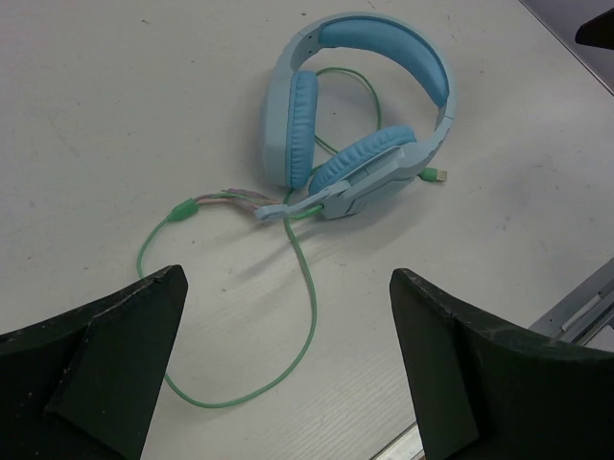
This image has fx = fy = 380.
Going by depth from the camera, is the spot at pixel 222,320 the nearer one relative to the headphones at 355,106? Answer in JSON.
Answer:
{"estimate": true}
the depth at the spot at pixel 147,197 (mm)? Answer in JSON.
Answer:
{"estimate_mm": 367}
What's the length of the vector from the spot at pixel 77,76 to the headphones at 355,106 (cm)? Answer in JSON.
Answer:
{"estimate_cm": 31.7}
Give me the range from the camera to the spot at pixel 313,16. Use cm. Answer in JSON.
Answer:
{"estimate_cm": 51.3}
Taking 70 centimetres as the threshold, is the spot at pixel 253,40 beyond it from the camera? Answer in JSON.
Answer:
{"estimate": false}
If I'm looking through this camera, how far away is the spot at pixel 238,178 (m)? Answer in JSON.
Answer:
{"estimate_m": 0.395}
